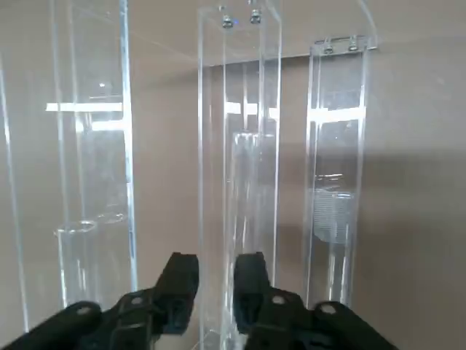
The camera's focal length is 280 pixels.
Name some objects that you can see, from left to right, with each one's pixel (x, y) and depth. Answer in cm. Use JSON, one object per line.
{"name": "clear acrylic dispenser", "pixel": [239, 42], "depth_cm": 27.1}
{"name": "clear acrylic dispenser", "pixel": [338, 70], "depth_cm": 24.2}

